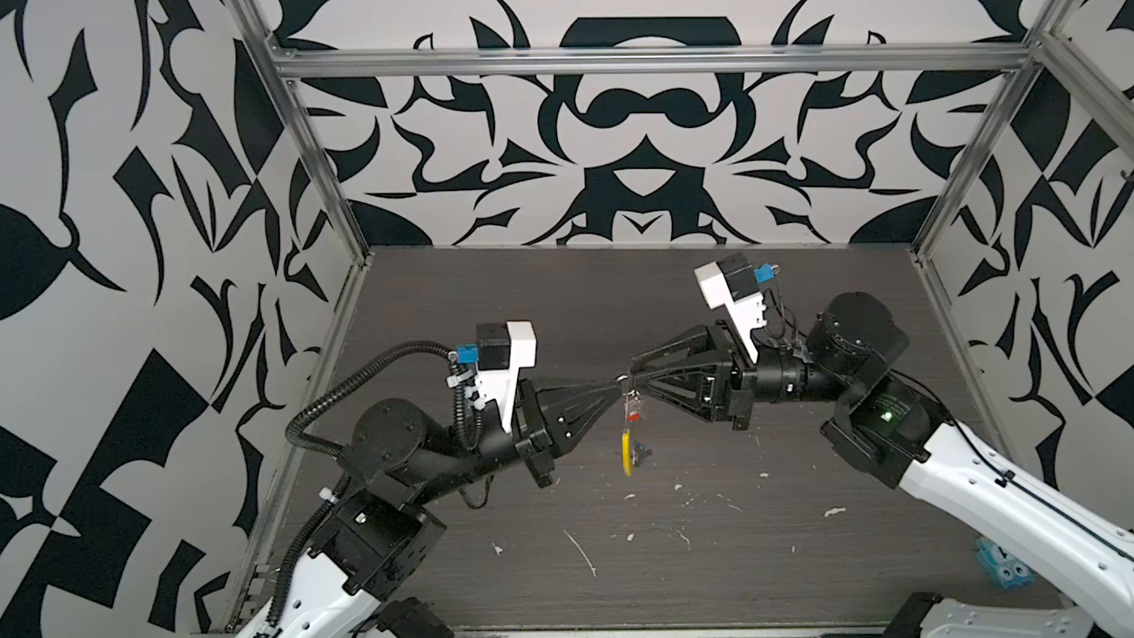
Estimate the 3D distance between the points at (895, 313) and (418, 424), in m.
0.40
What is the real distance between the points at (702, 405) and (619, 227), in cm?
74.6
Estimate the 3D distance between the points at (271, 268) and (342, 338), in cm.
19.4
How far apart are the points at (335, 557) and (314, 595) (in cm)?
2.9
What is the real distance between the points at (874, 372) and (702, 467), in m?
0.49
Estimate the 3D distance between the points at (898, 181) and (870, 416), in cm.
79.4
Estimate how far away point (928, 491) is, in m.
0.50
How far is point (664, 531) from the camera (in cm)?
86.8
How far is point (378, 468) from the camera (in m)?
0.44
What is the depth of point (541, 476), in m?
0.52
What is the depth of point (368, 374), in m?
0.41
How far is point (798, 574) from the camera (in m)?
0.84
